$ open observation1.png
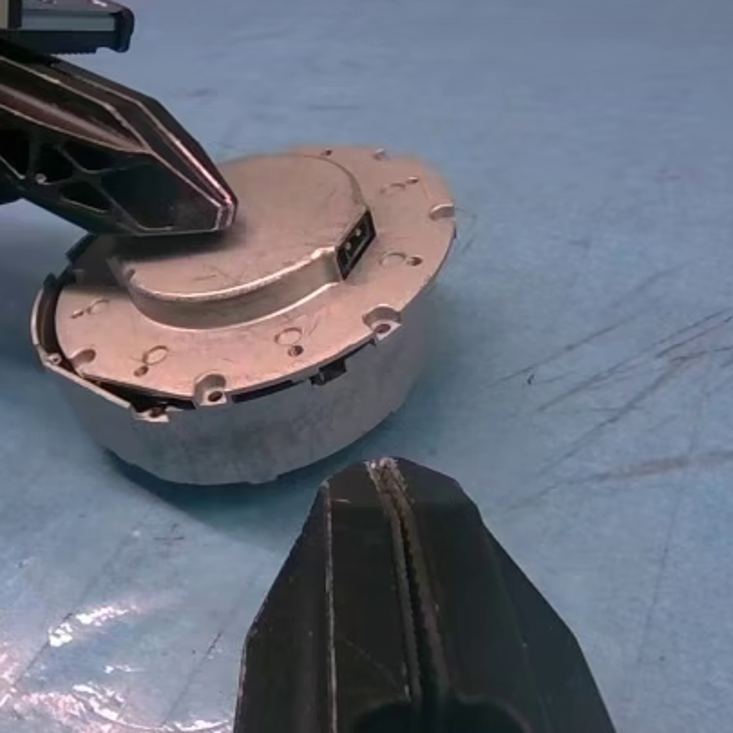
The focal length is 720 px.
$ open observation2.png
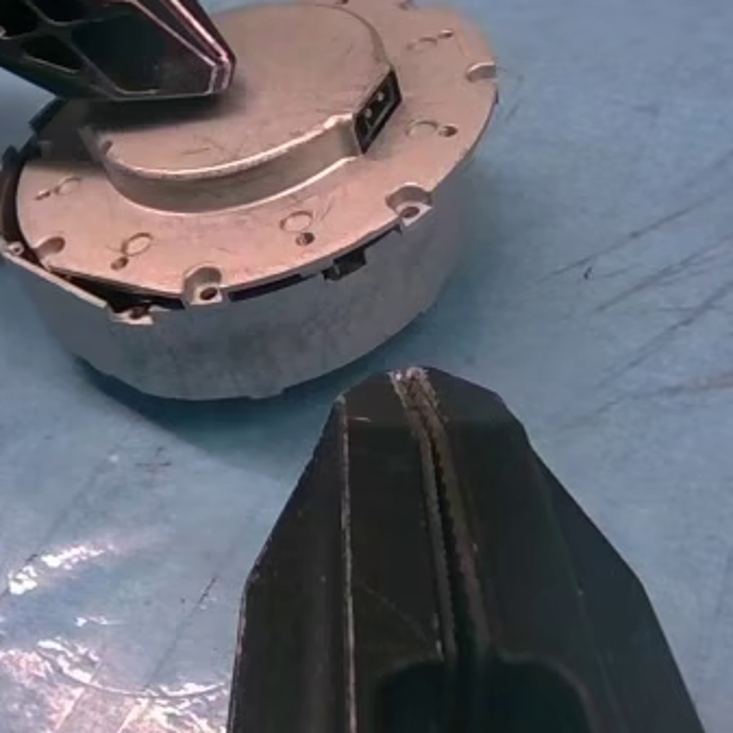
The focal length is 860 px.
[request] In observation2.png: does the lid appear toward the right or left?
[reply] left
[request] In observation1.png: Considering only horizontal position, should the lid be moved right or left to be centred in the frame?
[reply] right
